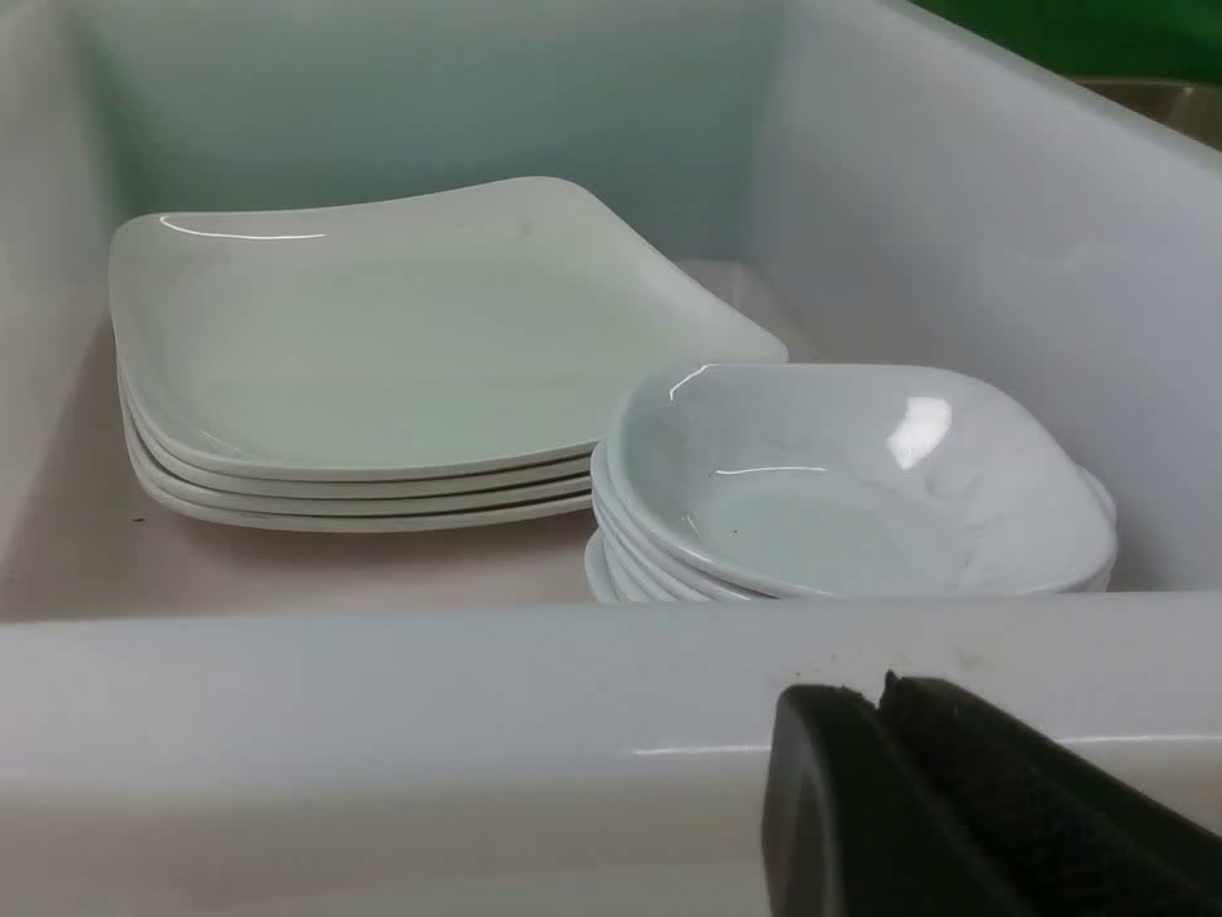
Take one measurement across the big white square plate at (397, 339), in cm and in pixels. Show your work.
Real span ≈ 23.3 cm
Edge pixels: (123, 363), (722, 303)
Span in the image = √((722 - 123)² + (363 - 303)²) = 602 px
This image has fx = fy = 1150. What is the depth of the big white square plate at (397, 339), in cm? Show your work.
Distance = focal length · real span / span in the image = 1150 · 23.3 / 602 = 44.5 cm
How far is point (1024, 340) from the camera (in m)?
0.372
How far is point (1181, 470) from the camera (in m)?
0.303
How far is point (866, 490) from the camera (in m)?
0.343
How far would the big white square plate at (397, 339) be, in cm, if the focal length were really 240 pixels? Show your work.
Distance = focal length · real span / span in the image = 240 · 23.3 / 602 = 9.3 cm
